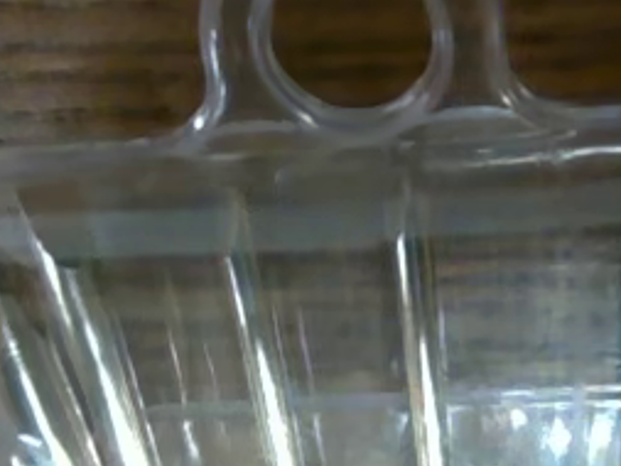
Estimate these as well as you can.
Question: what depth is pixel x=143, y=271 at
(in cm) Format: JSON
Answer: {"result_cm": 7.9}

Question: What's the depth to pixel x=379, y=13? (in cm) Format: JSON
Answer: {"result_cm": 6.8}

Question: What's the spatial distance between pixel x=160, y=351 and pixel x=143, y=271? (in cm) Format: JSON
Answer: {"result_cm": 0.9}

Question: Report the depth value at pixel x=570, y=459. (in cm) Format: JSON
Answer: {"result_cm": 8.1}

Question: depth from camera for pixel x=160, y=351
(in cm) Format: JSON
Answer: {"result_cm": 8.2}

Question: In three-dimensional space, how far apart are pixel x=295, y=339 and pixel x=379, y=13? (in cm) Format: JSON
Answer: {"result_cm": 3.2}

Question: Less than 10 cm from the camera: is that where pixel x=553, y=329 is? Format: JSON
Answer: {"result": true}

